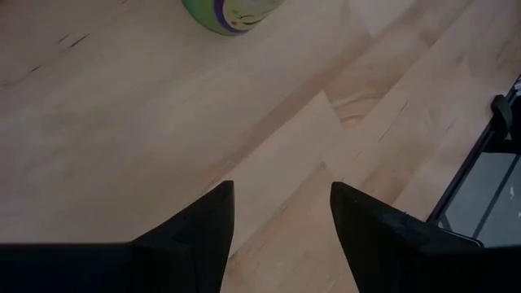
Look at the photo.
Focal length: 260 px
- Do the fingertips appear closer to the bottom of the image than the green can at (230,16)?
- yes
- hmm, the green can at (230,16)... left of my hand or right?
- left
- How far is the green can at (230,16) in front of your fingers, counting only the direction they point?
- 0.068 metres
